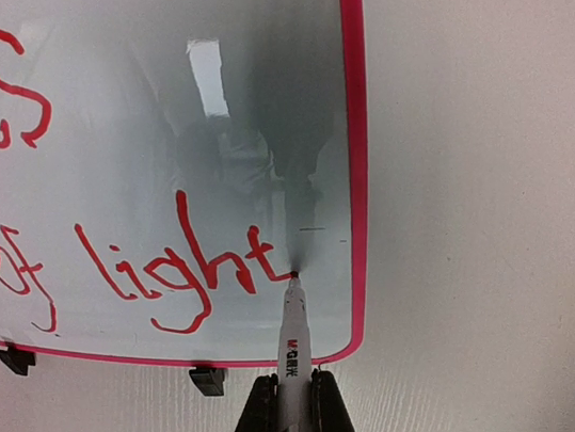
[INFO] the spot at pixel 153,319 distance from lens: 182 mm
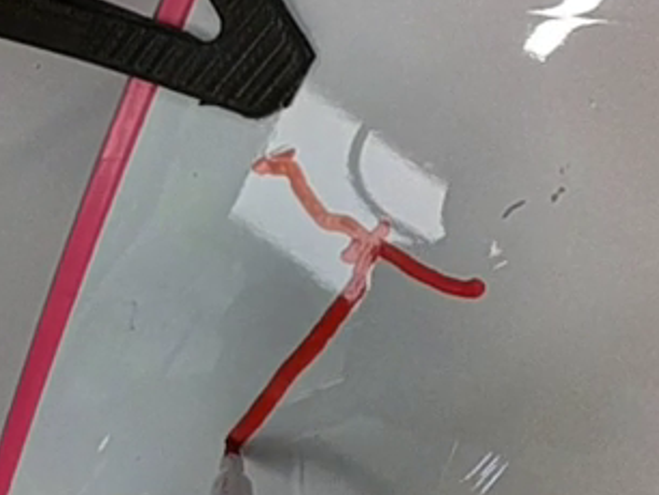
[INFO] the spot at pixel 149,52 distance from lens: 129 mm
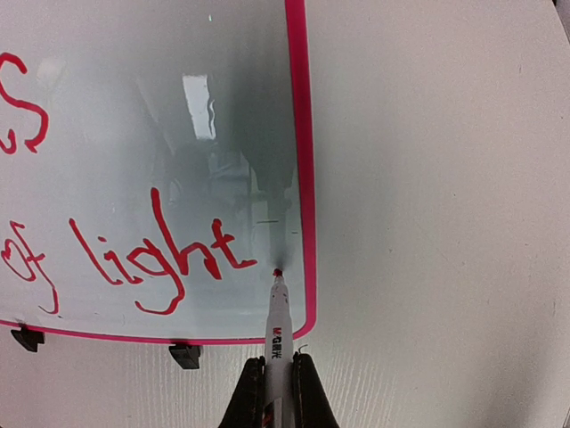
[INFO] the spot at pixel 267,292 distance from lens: 169 mm
